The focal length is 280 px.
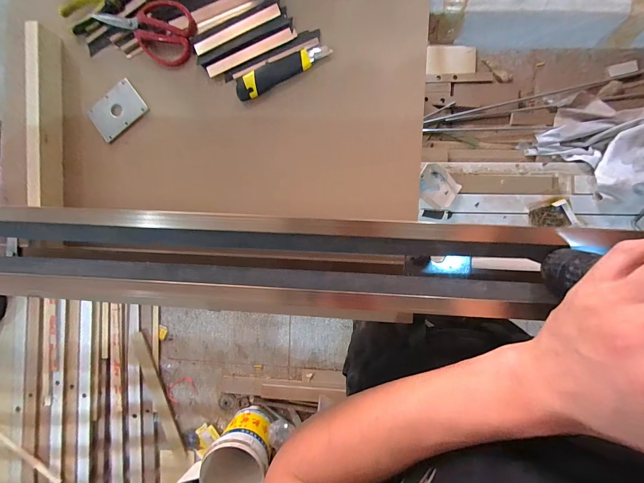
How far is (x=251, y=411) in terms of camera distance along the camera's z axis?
4.366 ft

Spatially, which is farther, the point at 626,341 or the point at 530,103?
the point at 530,103

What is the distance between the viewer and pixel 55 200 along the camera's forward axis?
0.491m

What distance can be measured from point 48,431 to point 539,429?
6.337 feet

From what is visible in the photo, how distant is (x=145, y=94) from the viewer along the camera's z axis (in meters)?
0.515

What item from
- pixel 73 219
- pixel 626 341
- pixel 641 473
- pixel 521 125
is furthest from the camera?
pixel 521 125

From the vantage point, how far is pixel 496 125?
132.0 centimetres

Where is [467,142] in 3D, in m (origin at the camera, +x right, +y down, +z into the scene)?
(0.690, -0.472, 1.319)

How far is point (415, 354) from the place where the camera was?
1.507ft

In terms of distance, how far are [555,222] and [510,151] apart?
1.256ft

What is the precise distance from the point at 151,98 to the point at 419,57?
48.4cm

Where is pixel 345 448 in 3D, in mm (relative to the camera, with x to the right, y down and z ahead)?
(21, 186, 250)

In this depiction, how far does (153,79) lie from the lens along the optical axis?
0.512 meters

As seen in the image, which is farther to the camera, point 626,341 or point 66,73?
point 66,73

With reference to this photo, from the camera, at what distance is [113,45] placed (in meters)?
0.517

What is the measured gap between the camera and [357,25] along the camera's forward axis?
1.559 ft

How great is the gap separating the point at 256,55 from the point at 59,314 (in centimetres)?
155.3

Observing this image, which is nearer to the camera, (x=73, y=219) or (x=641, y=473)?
(x=641, y=473)

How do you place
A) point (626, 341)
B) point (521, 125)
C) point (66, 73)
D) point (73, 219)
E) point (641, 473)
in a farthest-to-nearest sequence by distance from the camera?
point (521, 125) > point (66, 73) > point (73, 219) > point (641, 473) > point (626, 341)

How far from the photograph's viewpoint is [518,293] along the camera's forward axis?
0.839 ft

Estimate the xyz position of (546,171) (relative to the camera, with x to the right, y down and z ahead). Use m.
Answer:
(1.009, -0.315, 1.248)

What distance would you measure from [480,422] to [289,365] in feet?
4.251

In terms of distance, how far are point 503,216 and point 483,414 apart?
4.085ft
